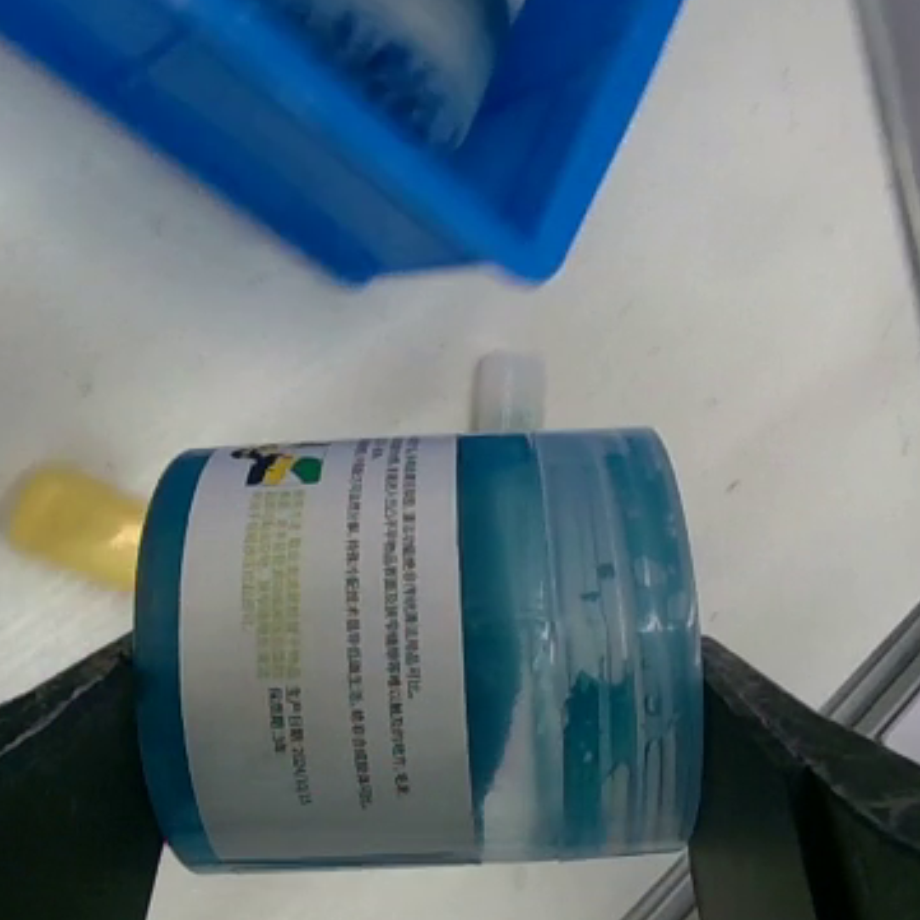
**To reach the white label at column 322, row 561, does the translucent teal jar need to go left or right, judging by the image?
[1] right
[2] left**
2

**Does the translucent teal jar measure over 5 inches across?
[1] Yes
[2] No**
2

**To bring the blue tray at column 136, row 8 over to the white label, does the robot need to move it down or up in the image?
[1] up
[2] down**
2

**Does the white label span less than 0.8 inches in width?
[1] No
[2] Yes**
1

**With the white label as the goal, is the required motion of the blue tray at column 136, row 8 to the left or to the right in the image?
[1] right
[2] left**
1

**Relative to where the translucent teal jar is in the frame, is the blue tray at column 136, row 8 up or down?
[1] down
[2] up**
2

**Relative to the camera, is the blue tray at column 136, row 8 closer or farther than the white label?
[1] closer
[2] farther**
2

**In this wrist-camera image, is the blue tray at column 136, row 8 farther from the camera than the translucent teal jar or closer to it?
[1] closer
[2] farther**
2

